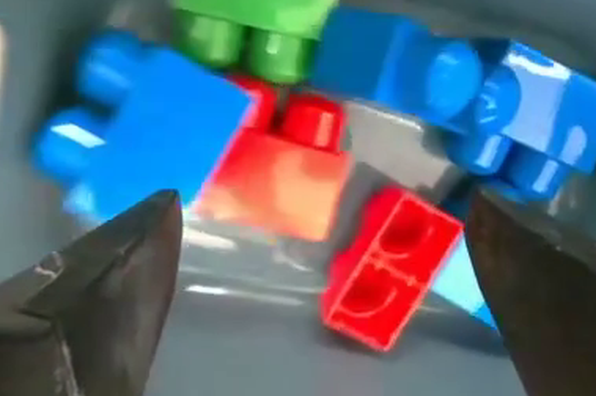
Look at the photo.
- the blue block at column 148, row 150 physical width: 0.053 m
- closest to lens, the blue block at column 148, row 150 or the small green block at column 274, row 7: the blue block
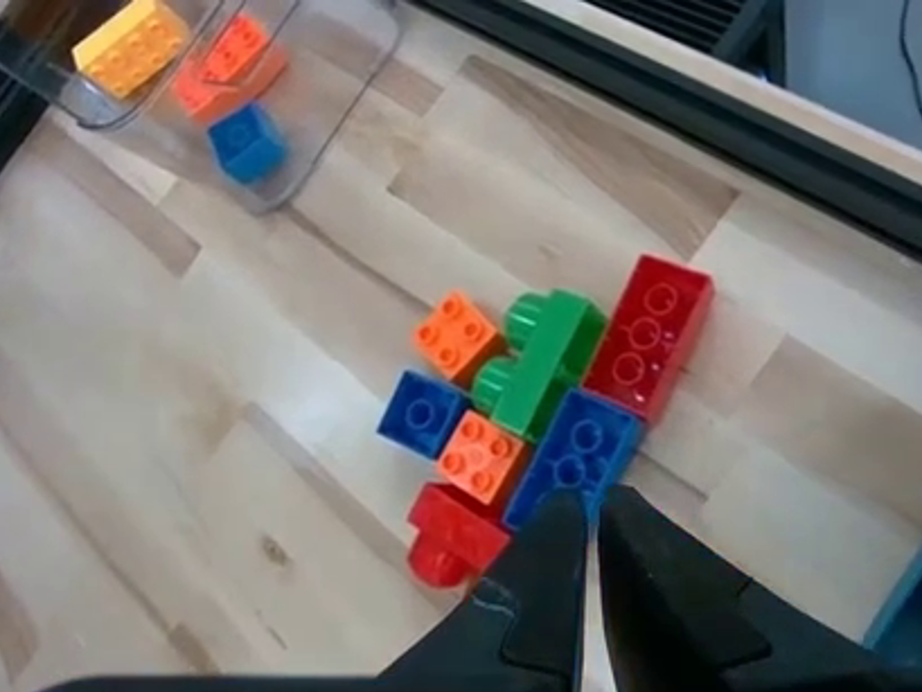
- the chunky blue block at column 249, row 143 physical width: 0.037 m
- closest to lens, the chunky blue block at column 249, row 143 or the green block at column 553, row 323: the green block
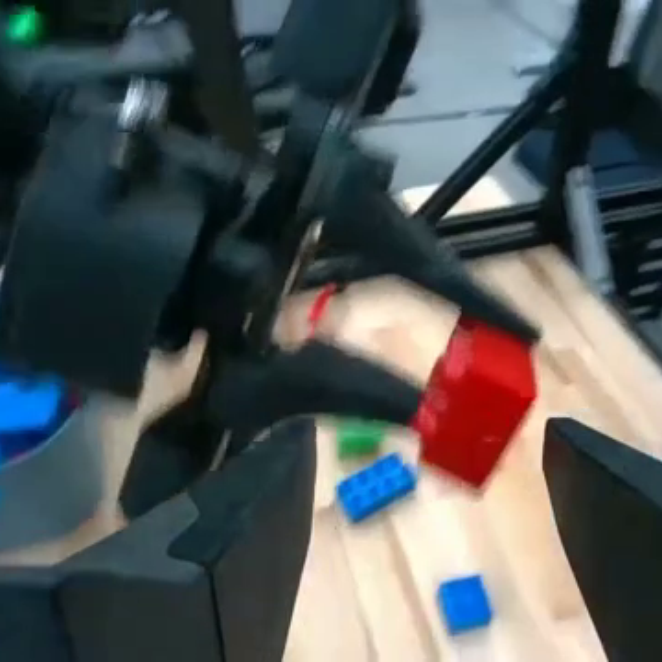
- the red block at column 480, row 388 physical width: 0.027 m
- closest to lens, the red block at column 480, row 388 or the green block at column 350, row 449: the red block
